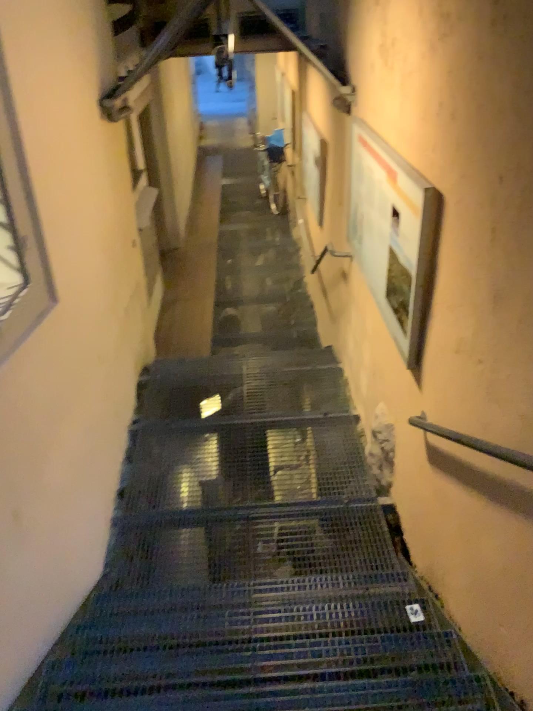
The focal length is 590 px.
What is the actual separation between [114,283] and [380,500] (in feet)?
7.73

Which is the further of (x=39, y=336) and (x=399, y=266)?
(x=399, y=266)

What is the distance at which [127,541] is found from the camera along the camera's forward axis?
3504mm

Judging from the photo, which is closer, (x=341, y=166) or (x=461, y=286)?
(x=461, y=286)

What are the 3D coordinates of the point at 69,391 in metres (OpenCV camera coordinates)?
(-1.03, 0.23, 3.13)

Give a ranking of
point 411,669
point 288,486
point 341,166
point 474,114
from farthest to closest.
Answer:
point 341,166
point 288,486
point 411,669
point 474,114

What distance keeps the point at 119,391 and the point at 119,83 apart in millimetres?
2128

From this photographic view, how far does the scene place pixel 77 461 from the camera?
320cm

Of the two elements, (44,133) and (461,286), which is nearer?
(461,286)

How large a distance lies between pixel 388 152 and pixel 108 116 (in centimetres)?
201

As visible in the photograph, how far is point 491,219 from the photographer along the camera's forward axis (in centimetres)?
200

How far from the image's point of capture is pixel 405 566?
324cm

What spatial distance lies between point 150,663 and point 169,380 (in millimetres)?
2810

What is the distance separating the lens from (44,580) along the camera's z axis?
263cm

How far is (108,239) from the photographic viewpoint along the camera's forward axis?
4.15 m

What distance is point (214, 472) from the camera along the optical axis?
3990 millimetres

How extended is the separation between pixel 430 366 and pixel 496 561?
37.5 inches

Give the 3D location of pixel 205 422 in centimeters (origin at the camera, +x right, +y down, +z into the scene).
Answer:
(-45, 56, 445)

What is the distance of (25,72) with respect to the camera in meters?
2.70

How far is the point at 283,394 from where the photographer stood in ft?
15.5

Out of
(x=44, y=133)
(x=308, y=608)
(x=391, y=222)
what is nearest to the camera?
(x=308, y=608)

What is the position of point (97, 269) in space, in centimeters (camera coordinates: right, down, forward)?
(-108, -50, 383)

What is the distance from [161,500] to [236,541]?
0.64 m
